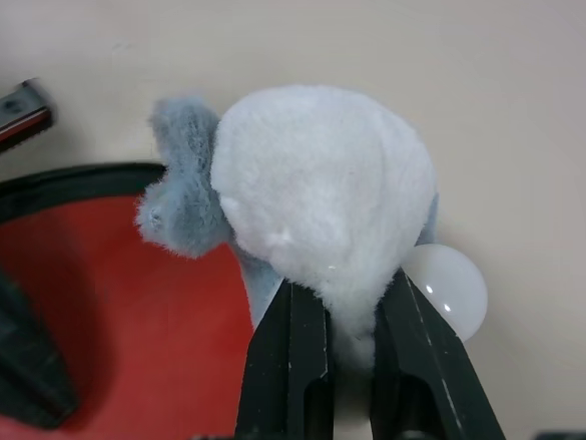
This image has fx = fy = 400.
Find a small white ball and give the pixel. column 452, row 289
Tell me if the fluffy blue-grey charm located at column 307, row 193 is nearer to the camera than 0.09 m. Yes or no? Yes
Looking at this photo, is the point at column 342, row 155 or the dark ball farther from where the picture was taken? No dark ball in view
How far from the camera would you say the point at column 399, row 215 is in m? ~0.075 m
